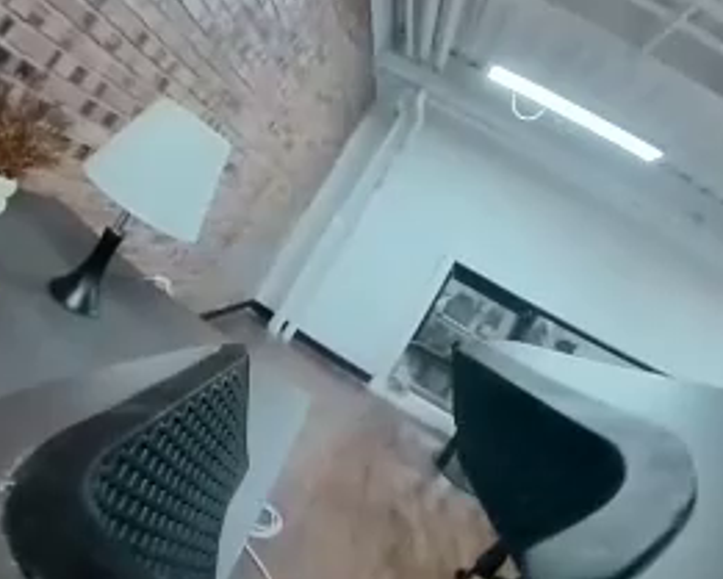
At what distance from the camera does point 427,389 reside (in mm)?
3757

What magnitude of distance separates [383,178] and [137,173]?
3148 millimetres

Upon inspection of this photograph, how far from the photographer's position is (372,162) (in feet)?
11.453

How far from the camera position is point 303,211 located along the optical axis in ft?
11.975

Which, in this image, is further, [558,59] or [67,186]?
[558,59]

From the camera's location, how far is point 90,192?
1138 mm

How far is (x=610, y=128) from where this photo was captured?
84.09 inches

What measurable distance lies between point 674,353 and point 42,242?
14.485ft

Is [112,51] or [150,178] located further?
[112,51]

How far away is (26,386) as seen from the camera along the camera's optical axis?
0.412m

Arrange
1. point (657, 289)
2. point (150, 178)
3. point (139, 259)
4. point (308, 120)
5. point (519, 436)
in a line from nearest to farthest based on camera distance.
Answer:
point (519, 436), point (150, 178), point (139, 259), point (308, 120), point (657, 289)

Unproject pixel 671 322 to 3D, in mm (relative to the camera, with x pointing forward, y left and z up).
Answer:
(3451, -2729, -479)

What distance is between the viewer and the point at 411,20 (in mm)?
2338

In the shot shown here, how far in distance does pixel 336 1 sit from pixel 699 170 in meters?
3.124

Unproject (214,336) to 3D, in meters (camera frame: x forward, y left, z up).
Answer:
(0.900, 0.307, -0.110)

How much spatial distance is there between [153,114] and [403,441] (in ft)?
9.527

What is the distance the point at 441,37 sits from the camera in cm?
239.4

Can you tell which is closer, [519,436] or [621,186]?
[519,436]

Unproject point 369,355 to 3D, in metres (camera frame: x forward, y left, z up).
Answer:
(3.684, -0.069, -0.558)

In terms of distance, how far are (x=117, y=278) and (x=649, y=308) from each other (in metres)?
4.023

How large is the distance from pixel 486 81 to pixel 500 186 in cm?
94.5

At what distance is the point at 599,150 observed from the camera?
295.7 cm

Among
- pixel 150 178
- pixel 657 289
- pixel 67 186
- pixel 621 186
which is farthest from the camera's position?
pixel 657 289
